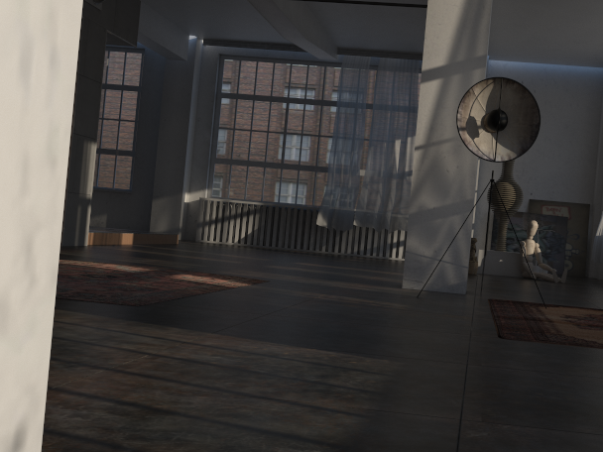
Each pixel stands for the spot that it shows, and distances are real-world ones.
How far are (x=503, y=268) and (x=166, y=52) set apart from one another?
7.60m

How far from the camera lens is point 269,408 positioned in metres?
2.38

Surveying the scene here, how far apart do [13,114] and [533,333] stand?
4.73 metres

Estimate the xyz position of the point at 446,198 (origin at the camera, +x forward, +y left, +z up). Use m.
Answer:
(7.98, -1.33, 0.25)

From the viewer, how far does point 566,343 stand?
4.50 m

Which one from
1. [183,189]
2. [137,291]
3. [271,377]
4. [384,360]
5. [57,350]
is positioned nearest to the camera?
[271,377]

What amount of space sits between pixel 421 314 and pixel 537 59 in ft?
38.5

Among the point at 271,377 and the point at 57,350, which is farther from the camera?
the point at 57,350

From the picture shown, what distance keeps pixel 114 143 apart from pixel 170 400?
16.2 meters

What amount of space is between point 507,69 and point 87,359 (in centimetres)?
1480

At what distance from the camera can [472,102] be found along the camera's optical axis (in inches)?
294

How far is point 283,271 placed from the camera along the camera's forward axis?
930cm

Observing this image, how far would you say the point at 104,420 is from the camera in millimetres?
2124

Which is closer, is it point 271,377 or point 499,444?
point 499,444

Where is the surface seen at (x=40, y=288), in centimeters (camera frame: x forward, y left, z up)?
(39, 11, -3)

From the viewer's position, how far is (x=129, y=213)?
1807 centimetres

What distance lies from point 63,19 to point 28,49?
0.11 ft

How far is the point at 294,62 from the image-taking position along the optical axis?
17409 millimetres

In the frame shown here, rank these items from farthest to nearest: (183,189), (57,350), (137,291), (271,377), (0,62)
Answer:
1. (183,189)
2. (137,291)
3. (57,350)
4. (271,377)
5. (0,62)

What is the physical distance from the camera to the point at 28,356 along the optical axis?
0.39 meters

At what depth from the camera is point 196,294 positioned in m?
5.64

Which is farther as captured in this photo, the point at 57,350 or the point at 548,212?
the point at 548,212

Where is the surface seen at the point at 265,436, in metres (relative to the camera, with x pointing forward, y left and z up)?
(2.07, 0.08, -0.49)
